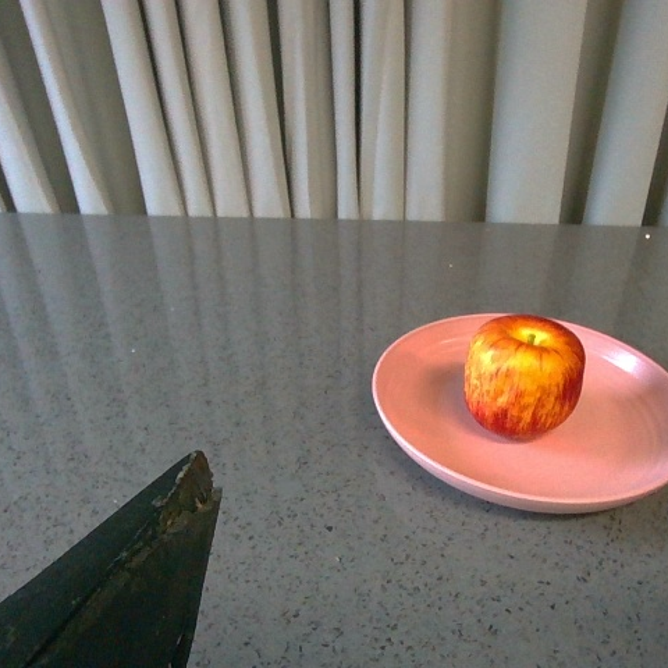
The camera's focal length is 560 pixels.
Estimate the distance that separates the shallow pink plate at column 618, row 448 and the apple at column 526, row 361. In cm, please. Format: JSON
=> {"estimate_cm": 8.8}
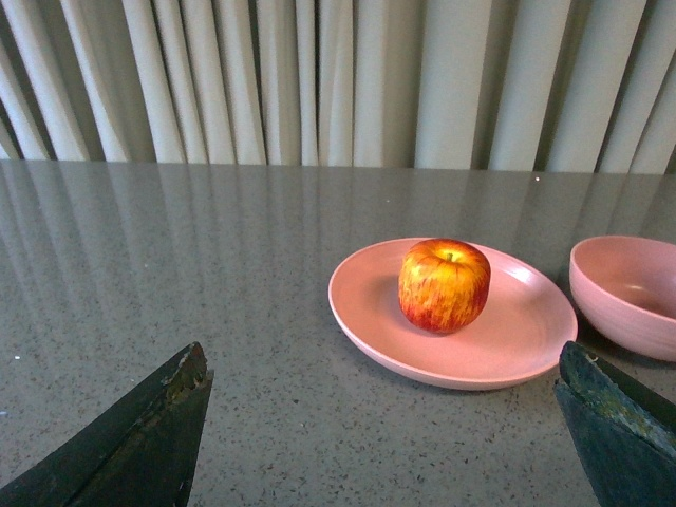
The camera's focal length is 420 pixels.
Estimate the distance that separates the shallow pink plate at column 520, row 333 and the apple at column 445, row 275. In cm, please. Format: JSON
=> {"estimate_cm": 9.2}
